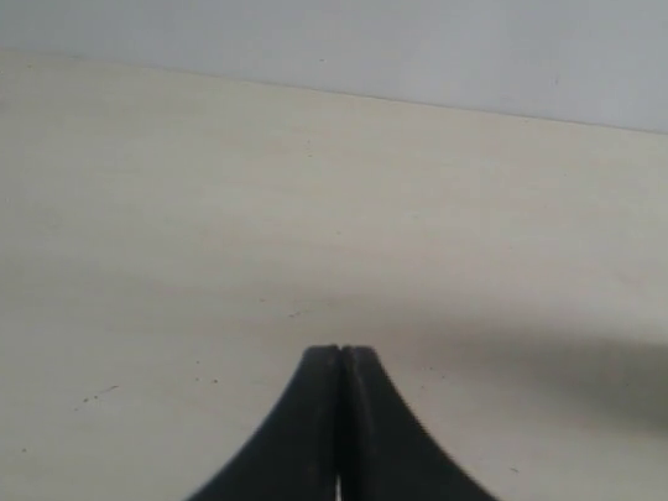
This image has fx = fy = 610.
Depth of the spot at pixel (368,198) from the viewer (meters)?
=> 0.503
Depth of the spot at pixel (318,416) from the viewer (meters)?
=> 0.090
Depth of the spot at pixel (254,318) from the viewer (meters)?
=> 0.378
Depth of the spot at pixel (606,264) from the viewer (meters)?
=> 0.467
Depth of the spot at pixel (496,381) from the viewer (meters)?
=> 0.359
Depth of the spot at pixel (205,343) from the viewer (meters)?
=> 0.358
